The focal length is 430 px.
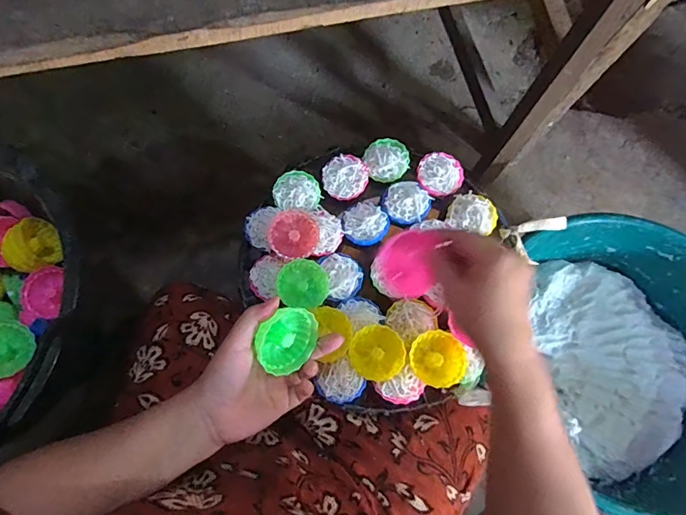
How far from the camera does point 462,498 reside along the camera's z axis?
53.0 centimetres

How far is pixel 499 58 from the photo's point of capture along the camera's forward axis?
1.045 meters

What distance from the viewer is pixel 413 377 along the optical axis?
19.50 inches

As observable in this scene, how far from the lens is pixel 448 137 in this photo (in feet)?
2.910

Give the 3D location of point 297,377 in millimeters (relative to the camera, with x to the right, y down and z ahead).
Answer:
(-44, 112, 399)

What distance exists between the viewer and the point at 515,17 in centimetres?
108.1

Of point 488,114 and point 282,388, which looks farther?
point 488,114

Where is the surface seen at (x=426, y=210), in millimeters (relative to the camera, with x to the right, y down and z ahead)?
(107, -61, 572)

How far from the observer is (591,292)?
0.780 meters

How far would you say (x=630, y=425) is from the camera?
718 millimetres

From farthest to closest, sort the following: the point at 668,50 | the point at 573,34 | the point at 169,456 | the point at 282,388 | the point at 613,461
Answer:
the point at 668,50 > the point at 613,461 > the point at 573,34 > the point at 282,388 > the point at 169,456

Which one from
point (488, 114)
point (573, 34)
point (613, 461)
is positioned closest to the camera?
point (573, 34)

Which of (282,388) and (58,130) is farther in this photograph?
(58,130)

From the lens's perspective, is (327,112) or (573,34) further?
(327,112)

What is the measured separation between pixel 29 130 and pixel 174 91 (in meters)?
0.298

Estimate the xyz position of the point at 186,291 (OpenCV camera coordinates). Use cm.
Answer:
(-23.5, 5.0, 62.7)

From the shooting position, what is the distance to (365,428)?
532 millimetres

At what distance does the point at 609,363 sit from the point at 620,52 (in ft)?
1.564

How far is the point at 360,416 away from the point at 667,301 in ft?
1.955

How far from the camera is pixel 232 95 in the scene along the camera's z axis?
0.950m

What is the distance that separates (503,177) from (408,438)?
61.5 centimetres

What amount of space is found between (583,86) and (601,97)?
0.544m

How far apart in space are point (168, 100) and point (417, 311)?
748mm
